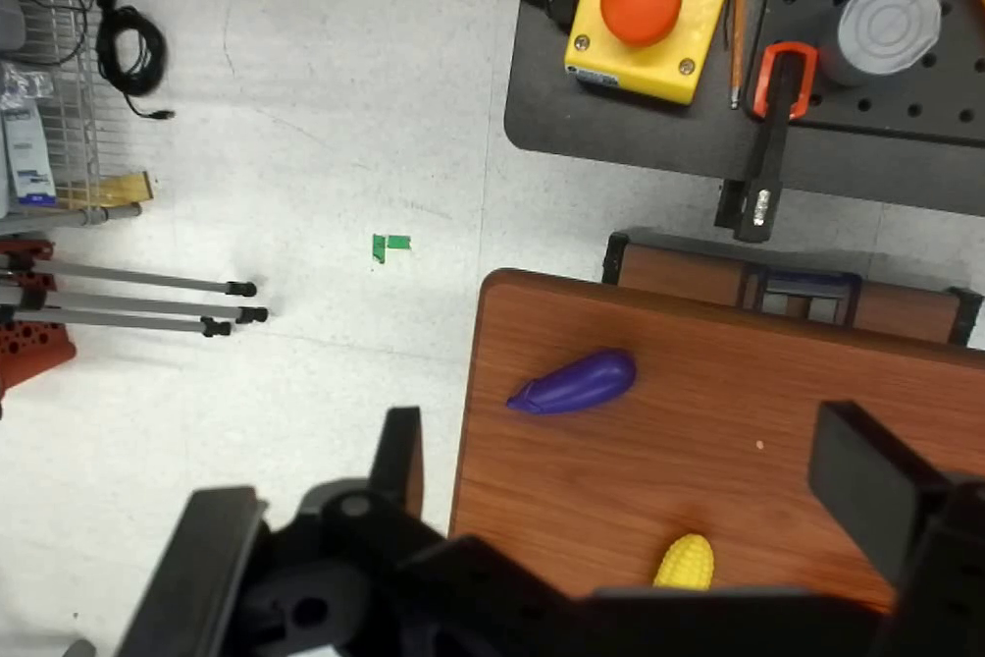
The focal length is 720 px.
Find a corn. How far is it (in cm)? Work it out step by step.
Position in the image: (688, 563)
Edge pixels: (662, 559), (715, 563)
Size in pixels = √((715 − 662)² + (563 − 559)²) = 53 px
Physical size ≈ 3.3 cm
Distance = focal length × physical size ÷ size in pixels = 720 × 3.3 ÷ 53 = 44.8 cm
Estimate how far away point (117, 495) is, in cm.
169.3
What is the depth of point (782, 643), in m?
0.09
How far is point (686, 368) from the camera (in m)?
0.46
